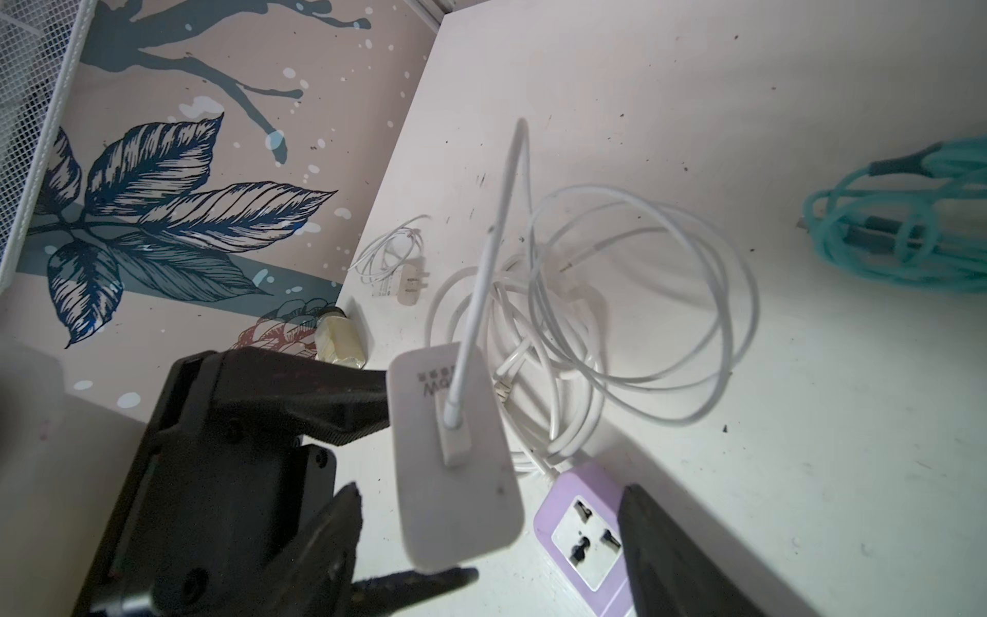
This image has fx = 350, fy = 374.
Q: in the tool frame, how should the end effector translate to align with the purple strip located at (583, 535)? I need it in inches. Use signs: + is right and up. (2.1, -4.5)
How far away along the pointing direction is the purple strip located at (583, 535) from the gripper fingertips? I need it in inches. 2.5
